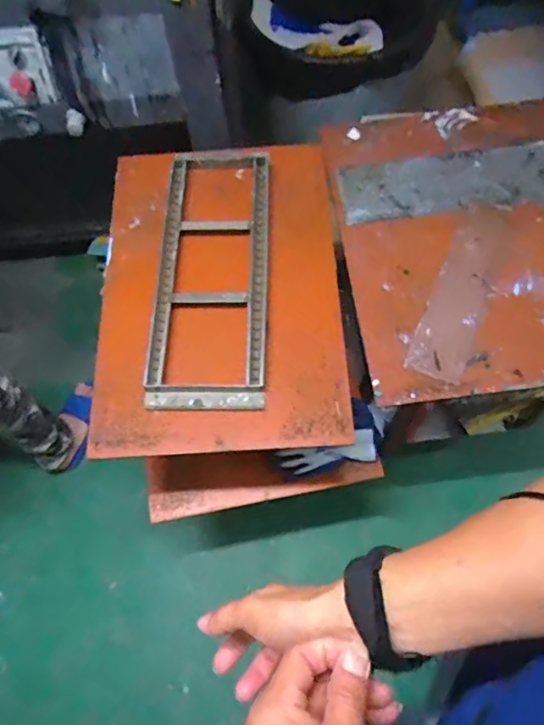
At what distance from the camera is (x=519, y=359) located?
2.829 ft

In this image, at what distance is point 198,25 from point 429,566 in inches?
36.15

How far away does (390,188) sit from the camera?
102.1cm

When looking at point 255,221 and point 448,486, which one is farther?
point 448,486

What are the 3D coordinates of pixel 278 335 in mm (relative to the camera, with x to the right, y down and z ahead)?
(11, -46, 892)

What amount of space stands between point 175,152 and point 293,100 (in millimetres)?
480

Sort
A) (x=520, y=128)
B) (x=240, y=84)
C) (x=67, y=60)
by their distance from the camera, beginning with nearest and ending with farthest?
1. (x=67, y=60)
2. (x=520, y=128)
3. (x=240, y=84)

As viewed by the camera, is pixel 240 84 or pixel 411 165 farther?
pixel 240 84

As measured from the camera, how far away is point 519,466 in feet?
4.29

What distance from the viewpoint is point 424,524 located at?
1333 millimetres

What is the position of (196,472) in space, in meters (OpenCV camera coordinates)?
(-0.154, 0.222, 1.041)

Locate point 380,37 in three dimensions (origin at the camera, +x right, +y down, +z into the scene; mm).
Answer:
(277, -828, 1309)

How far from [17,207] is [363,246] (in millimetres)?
717

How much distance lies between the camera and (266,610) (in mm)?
354

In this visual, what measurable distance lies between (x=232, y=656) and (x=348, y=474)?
0.64 metres

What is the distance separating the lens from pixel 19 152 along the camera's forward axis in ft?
3.23

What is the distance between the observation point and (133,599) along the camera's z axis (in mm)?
1252

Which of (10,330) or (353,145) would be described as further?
(10,330)

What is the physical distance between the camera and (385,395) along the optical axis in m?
0.85

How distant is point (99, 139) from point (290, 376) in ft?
2.09

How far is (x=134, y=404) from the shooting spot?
866mm

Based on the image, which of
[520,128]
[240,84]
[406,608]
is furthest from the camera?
[240,84]

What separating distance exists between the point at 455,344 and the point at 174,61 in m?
0.71
